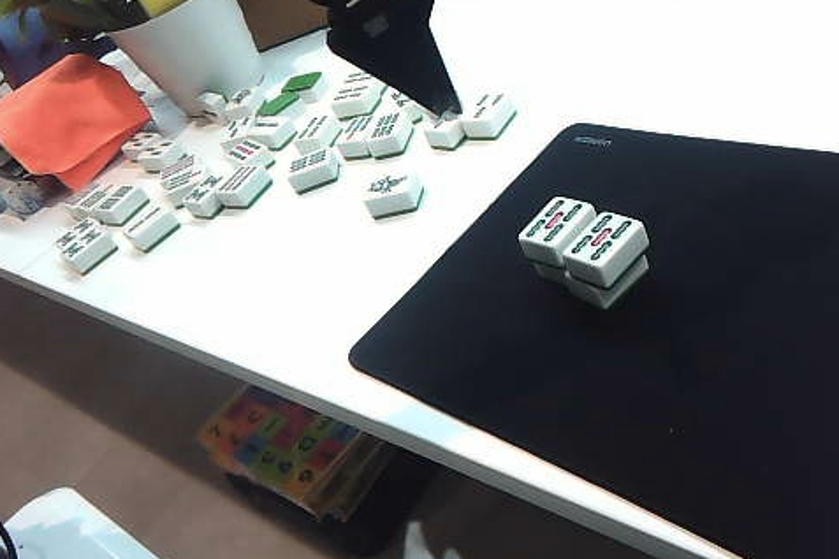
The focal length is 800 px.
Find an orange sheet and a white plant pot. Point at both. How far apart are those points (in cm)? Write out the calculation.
Orange sheet: pixel (62, 118), depth ≈ 92.8 cm
White plant pot: pixel (206, 39), depth ≈ 92.0 cm
Offset across the image ≈ 19.1 cm
Depth offset = 92.8 - 92.0 = 0.8 cm
Straight-line distance = √(offset across the image² + depth offset²) = √(19.1² + 0.8²) = 19.1 cm
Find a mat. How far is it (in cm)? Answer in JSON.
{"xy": [766, 375], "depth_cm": 42.6}
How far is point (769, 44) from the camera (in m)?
0.673
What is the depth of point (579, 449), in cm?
43.5
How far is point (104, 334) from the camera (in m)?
2.150
